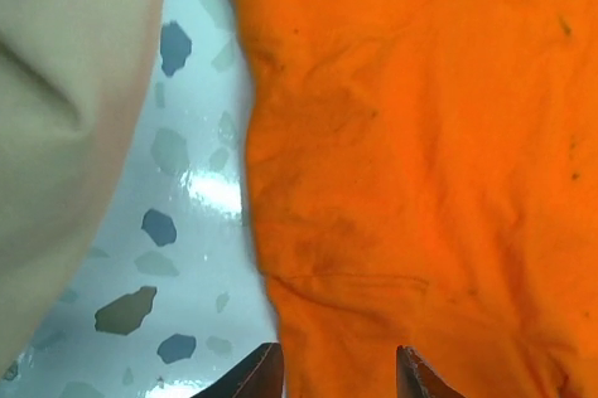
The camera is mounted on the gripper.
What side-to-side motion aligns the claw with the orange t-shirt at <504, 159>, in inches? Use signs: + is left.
-3.5
